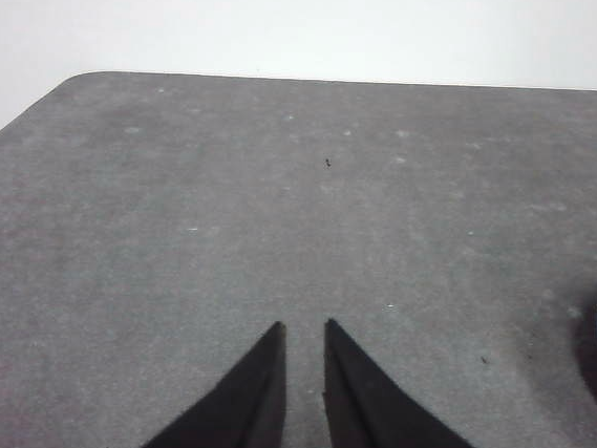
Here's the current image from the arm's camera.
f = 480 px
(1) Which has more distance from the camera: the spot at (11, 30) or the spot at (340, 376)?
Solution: the spot at (11, 30)
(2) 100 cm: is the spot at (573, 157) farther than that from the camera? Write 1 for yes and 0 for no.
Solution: 0
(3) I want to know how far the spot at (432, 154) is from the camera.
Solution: ~50.7 cm
